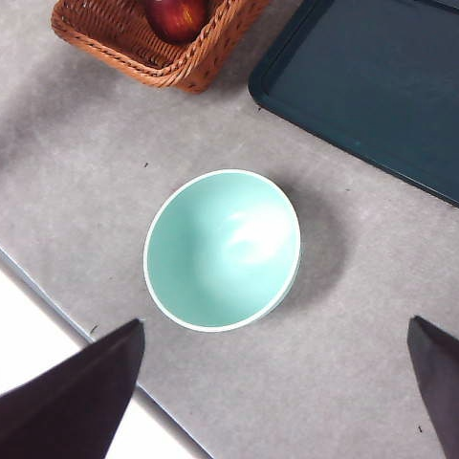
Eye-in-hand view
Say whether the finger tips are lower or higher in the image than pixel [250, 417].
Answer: higher
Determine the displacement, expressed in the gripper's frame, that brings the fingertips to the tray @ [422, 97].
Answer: right: 120 millimetres, up: 44 millimetres, forward: 267 millimetres
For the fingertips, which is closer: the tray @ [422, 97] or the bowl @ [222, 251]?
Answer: bowl
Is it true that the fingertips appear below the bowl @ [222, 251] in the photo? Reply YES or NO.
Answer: YES
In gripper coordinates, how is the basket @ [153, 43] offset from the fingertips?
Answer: left: 129 millimetres, up: 88 millimetres, forward: 390 millimetres
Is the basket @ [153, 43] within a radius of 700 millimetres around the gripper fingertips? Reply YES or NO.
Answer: YES
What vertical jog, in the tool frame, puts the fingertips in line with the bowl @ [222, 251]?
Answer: down: 78 millimetres
